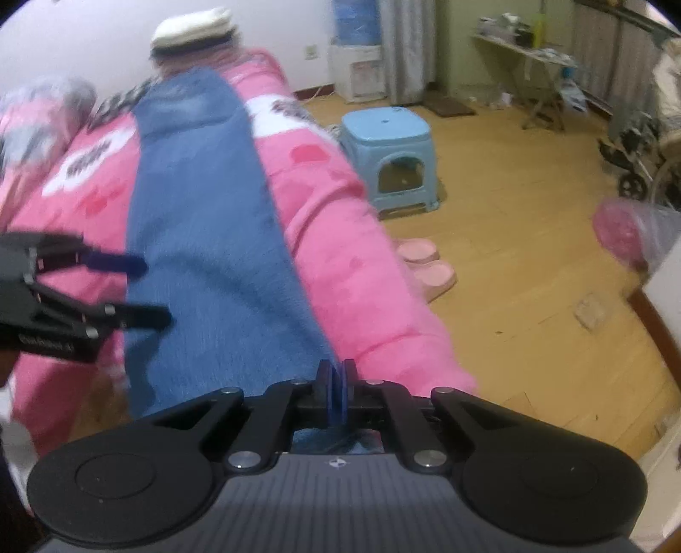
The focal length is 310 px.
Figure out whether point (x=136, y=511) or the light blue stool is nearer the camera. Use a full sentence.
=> Weighing the light blue stool against point (x=136, y=511) for camera distance, the nearer is point (x=136, y=511).
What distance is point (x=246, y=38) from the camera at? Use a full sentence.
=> Seen from the camera, point (x=246, y=38) lies at a depth of 130.0 centimeters.
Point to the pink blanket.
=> (x=340, y=264)
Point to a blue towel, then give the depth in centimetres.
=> (x=199, y=204), 29.4 centimeters
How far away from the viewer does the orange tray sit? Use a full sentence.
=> I can't find the orange tray in this picture.
